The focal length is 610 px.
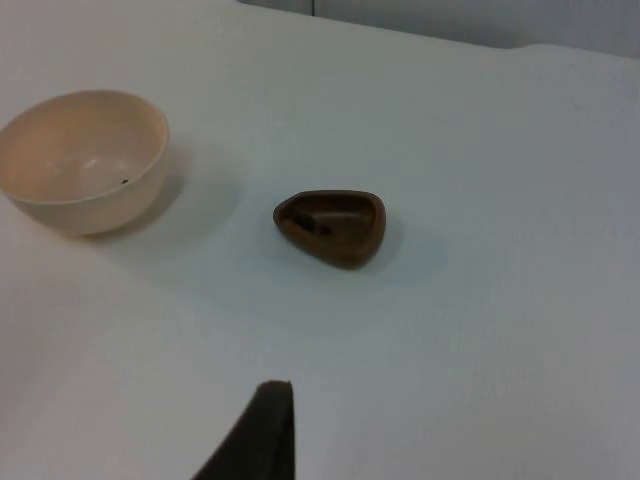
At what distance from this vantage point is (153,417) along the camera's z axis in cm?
41.5

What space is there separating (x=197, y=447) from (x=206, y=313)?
0.11m

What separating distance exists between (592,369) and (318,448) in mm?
200

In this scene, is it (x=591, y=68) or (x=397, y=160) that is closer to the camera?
(x=397, y=160)

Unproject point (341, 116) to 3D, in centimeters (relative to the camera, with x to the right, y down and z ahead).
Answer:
(2.3, -14.6, 62.9)

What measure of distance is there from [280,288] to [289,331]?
42mm

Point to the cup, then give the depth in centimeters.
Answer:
(332, 227), 51.6 centimeters

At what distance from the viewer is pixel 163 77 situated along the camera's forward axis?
2.236ft

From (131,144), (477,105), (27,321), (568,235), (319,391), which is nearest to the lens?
(319,391)

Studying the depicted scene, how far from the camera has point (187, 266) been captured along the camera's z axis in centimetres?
50.2

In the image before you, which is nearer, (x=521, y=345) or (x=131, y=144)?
(x=521, y=345)

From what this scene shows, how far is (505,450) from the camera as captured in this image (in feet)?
1.29

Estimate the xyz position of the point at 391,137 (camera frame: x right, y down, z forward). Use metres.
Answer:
(0.072, -0.119, 0.605)

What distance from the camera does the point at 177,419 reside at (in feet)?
1.35

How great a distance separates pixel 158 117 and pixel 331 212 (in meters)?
0.17

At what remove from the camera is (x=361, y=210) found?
1.707ft

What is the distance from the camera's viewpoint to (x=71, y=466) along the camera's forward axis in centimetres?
39.4

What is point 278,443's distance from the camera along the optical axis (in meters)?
0.09
